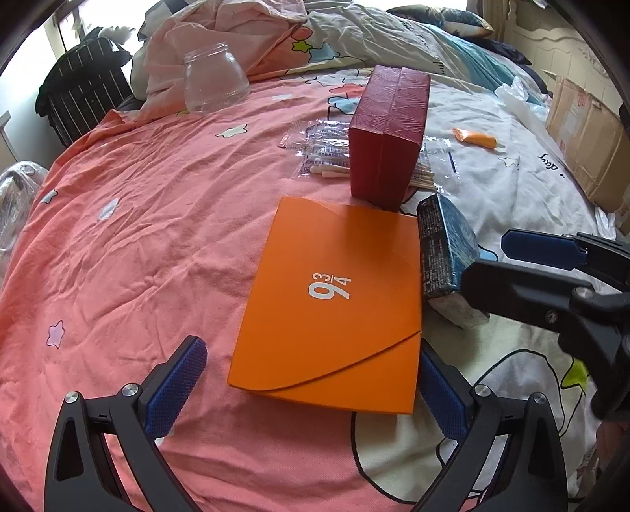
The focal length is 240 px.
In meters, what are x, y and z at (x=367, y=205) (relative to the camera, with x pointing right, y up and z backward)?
(0.041, 0.042, -0.152)

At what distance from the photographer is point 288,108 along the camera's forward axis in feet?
0.772

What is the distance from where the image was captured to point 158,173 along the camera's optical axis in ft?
0.642

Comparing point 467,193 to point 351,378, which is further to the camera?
point 467,193

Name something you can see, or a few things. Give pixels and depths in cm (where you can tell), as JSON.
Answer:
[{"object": "matte dark-red rectangular box", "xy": [388, 138], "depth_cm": 9.1}, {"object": "clear glass jar", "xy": [215, 77]}, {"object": "crumpled pink-and-white cartoon bedsheet", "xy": [130, 244], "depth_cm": 15.2}, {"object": "flat orange cardboard envelope-box", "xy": [335, 299], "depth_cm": 10.0}]

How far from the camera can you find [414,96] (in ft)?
0.299

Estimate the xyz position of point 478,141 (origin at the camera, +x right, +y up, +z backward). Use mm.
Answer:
(196, 146, -193)

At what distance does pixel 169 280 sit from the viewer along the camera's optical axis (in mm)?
134

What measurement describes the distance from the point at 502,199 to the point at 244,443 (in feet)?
0.826

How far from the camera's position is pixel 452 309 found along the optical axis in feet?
0.307

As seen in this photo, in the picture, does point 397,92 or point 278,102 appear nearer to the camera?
point 397,92

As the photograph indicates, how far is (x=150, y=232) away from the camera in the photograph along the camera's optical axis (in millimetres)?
155

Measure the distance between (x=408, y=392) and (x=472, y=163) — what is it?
0.215 m

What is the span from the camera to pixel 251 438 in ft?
0.295

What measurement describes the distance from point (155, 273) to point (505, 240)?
8.83 inches

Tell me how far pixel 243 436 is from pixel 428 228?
0.135m

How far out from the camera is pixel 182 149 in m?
0.211

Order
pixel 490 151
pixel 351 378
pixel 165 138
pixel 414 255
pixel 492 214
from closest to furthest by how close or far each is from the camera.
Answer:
pixel 351 378, pixel 414 255, pixel 492 214, pixel 490 151, pixel 165 138
